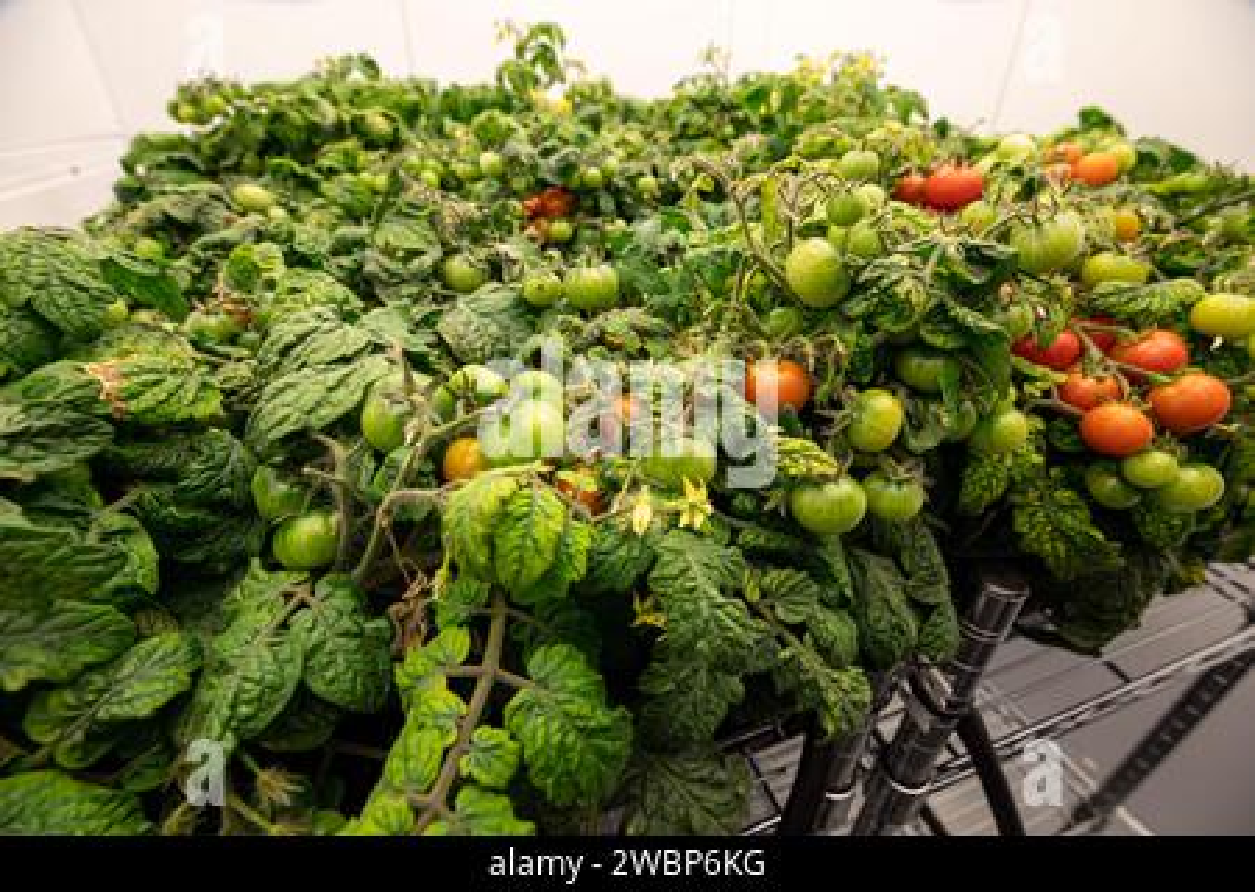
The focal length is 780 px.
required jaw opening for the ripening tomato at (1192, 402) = 2.9 cm.
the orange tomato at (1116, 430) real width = 2.6 cm.
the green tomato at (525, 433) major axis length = 2.4 cm.
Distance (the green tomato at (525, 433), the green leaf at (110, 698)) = 12.6 cm.
